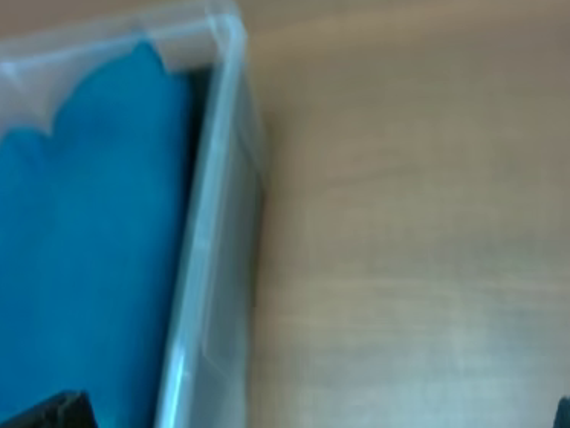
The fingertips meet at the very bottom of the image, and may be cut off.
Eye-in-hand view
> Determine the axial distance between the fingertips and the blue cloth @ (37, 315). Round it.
About 18 centimetres
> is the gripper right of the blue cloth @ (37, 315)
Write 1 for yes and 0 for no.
1
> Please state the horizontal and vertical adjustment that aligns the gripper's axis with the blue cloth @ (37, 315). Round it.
17 centimetres left and 10 centimetres down
